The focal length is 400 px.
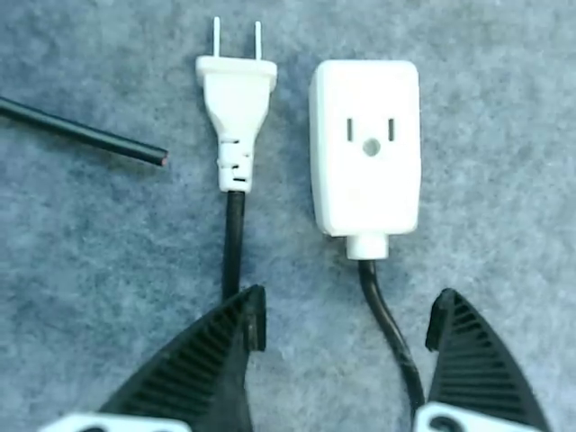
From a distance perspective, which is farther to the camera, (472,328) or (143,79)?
(143,79)

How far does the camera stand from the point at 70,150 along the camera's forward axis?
12.1 centimetres

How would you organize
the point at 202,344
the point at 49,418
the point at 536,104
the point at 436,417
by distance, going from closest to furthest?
the point at 436,417 < the point at 202,344 < the point at 49,418 < the point at 536,104

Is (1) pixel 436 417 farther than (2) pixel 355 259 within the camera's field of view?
No

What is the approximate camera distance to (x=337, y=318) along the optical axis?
0.423ft

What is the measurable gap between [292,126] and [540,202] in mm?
87

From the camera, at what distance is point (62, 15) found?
0.400ft

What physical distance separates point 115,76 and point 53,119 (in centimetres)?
2.2

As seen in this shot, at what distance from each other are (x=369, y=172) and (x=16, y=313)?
0.11 m

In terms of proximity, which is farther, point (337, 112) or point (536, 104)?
point (536, 104)

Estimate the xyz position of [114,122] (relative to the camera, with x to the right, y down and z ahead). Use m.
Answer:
(-0.055, -0.028, 0.123)

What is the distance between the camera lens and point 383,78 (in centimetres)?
11.3

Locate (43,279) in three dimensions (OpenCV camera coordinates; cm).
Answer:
(-7.4, 1.8, 11.8)

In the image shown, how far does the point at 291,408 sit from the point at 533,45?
147 mm

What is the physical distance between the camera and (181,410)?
3.14 inches

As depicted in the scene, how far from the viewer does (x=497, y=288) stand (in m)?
0.13

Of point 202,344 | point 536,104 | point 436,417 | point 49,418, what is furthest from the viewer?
point 536,104

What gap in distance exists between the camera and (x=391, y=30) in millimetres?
136

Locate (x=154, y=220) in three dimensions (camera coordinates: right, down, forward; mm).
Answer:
(-44, 1, 123)

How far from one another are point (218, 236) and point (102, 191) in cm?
3.7

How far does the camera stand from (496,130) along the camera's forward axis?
0.451 feet

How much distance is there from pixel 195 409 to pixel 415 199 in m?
0.08

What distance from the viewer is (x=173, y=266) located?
123 millimetres
